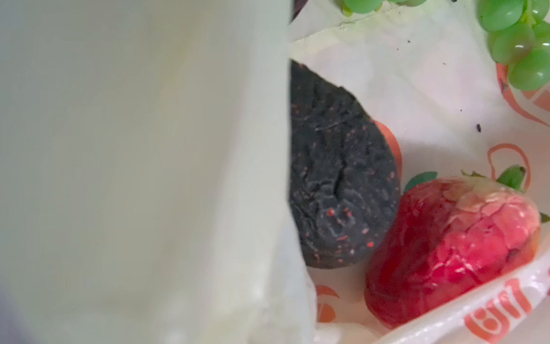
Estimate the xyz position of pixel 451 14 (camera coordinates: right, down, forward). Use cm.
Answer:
(8.5, -7.0, 17.7)

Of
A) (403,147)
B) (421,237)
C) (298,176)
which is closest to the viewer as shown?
(298,176)

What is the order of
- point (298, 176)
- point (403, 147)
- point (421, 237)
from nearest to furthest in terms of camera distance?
point (298, 176) → point (421, 237) → point (403, 147)

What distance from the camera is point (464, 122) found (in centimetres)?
17.4

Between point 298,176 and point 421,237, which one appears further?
point 421,237

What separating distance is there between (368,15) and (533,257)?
115 millimetres

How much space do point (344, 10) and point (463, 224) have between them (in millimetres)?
101

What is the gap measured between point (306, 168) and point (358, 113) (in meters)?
0.021

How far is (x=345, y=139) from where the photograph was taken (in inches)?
3.45

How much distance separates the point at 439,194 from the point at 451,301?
0.106ft

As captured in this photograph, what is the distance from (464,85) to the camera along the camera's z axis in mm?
177

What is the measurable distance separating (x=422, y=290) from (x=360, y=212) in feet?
0.137

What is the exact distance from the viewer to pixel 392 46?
0.546ft

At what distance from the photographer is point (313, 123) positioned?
0.088m

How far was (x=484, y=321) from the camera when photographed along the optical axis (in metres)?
0.098

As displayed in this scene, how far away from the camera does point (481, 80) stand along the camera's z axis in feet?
0.592

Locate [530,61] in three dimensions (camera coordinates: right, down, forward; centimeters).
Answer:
(12.3, -4.8, 17.6)

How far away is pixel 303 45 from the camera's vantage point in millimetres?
150

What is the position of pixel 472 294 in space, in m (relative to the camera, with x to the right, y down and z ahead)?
(0.060, 0.036, 0.100)

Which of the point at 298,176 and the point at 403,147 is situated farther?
the point at 403,147

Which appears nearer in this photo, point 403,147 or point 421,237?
point 421,237

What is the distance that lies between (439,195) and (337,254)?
4.9 cm

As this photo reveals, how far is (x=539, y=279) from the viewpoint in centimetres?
10.2
